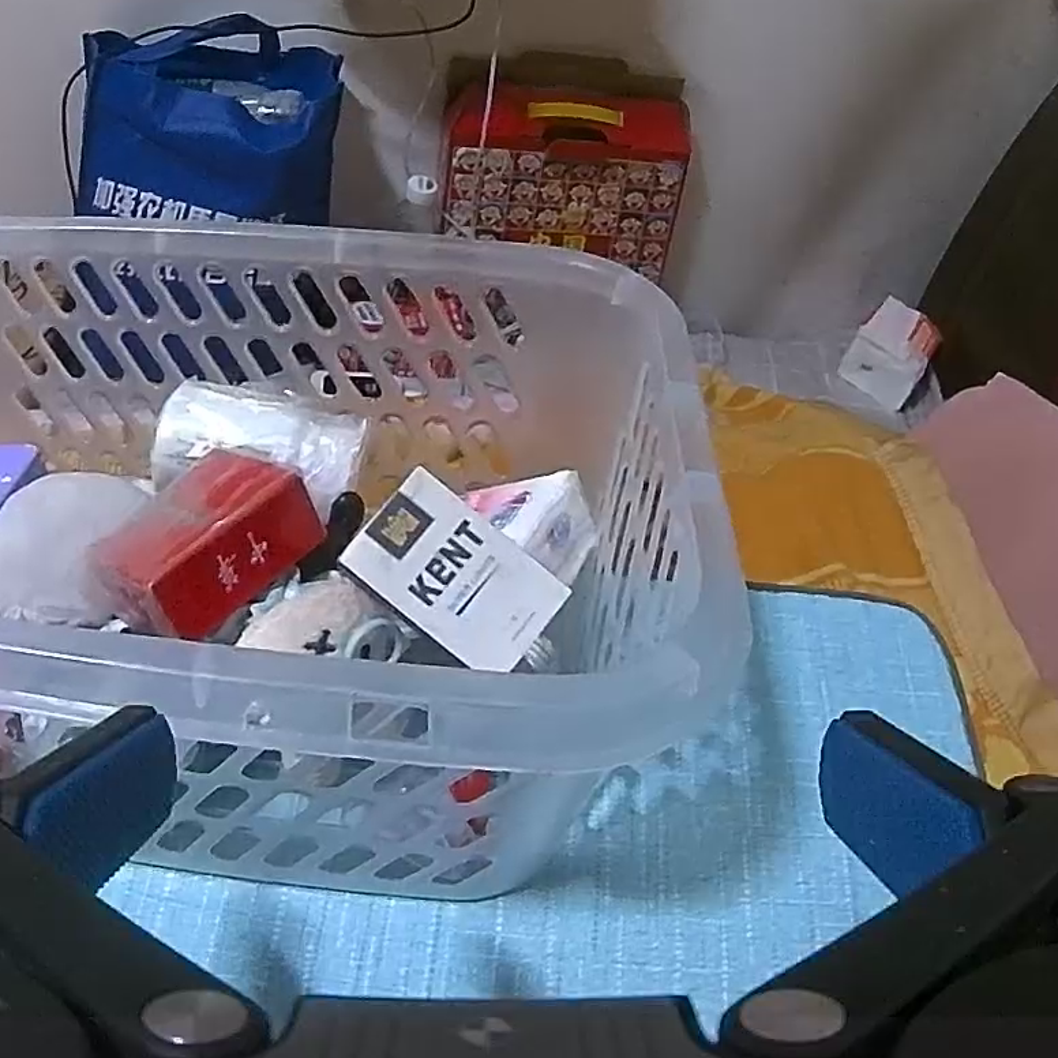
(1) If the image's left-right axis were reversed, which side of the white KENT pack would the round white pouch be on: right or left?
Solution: Right.
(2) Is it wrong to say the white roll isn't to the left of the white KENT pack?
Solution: Yes.
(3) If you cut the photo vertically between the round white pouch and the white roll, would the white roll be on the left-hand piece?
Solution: No.
